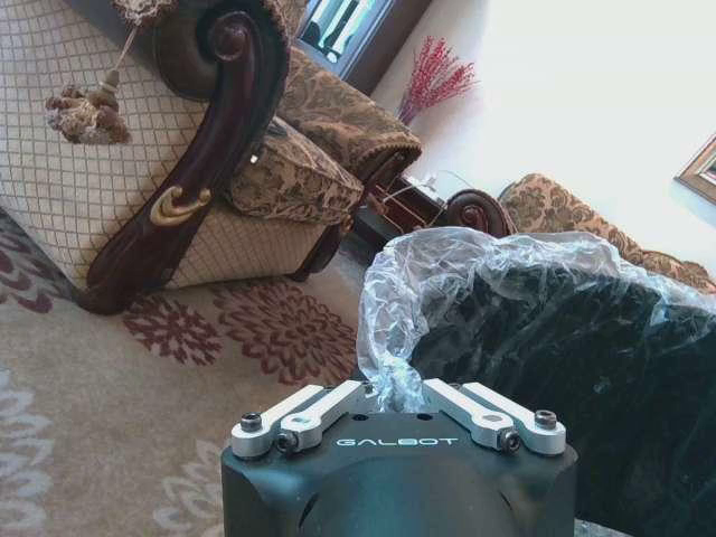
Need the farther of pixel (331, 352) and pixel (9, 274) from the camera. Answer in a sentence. Seen from the camera, of pixel (331, 352) and pixel (9, 274) the further one is pixel (331, 352).
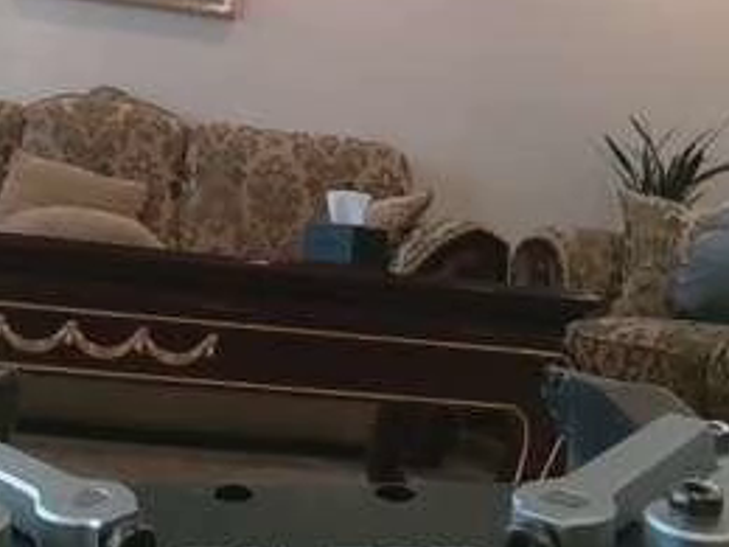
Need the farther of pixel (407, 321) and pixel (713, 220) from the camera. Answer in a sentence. Seen from the camera, of pixel (407, 321) and pixel (713, 220) the further one is pixel (713, 220).
